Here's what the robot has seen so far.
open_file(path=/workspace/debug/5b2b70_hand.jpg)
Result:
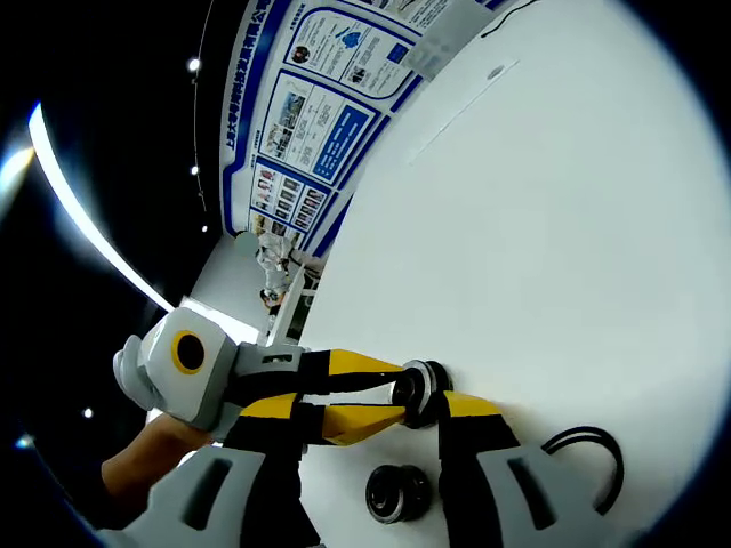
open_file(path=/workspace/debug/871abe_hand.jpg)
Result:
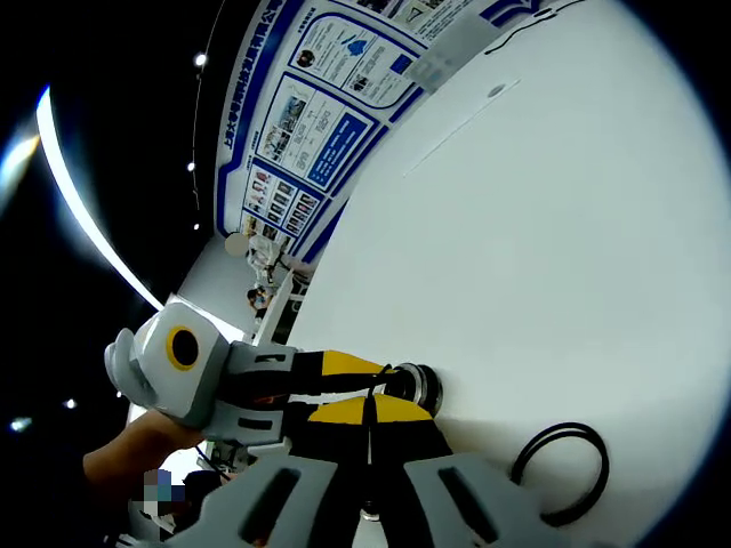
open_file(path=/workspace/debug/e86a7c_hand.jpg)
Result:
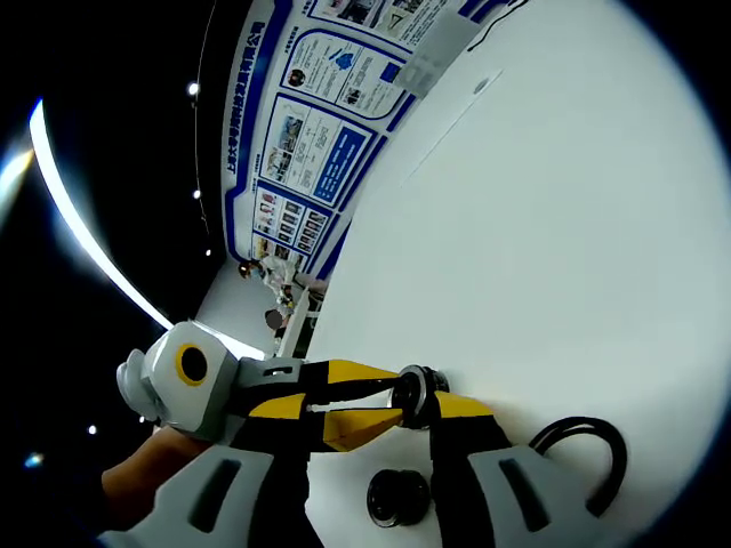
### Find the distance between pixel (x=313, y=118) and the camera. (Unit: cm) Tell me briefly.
Maybe 183.5 centimetres.

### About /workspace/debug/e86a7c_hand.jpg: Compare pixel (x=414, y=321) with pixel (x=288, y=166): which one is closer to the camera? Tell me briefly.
pixel (x=414, y=321)

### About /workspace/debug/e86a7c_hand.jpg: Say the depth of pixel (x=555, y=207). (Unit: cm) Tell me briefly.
10.3 centimetres, roughly.

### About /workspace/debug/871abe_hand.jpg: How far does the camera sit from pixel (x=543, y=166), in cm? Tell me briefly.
13.5 centimetres or so.

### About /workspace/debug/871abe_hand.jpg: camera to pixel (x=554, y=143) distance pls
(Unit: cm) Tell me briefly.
It's 12.8 centimetres away.

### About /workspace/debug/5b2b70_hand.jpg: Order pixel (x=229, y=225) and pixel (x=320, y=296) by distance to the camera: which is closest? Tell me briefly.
Pixel (x=320, y=296) is closer to the camera.

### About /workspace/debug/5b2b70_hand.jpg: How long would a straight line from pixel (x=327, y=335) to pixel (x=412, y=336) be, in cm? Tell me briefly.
approx 26.0 centimetres

